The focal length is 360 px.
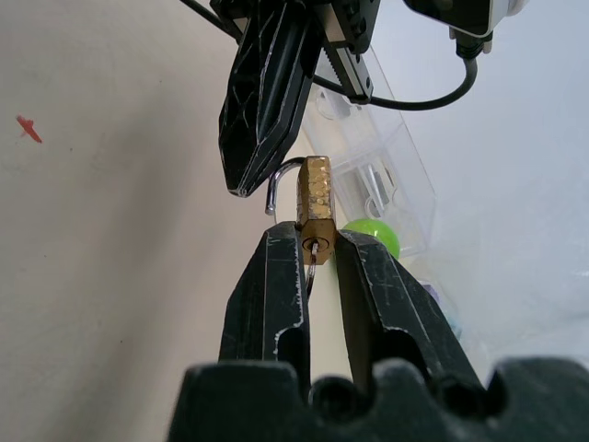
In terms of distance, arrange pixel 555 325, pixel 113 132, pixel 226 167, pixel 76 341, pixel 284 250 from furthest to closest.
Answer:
pixel 555 325
pixel 113 132
pixel 76 341
pixel 226 167
pixel 284 250

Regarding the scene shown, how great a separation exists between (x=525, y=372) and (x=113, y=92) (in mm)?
266

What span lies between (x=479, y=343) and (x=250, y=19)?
62.7 cm

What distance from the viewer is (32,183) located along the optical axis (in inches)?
7.01

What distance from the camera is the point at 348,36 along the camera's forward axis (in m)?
0.139

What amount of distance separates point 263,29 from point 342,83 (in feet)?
0.188

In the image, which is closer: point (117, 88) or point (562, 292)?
point (117, 88)

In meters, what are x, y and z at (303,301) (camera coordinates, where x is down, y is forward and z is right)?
(0.014, 0.064, 0.002)

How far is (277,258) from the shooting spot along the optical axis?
7.5cm

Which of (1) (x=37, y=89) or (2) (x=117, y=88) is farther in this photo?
(2) (x=117, y=88)

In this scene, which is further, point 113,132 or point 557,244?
point 557,244

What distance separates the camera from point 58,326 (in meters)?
0.160

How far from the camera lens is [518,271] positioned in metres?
0.580

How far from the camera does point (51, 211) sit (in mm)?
180

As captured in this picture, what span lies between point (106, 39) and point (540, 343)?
674mm

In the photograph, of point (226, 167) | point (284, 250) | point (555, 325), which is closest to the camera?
point (284, 250)

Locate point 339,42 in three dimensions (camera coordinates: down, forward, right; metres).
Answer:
(-0.071, 0.144, 0.019)

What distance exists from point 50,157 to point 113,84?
0.079 metres

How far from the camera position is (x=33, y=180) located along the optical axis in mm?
179

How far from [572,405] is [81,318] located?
0.600 feet

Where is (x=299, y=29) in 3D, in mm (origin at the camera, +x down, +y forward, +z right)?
(-70, 133, 3)

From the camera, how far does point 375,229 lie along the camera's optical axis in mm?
430

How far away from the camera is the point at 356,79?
168 millimetres
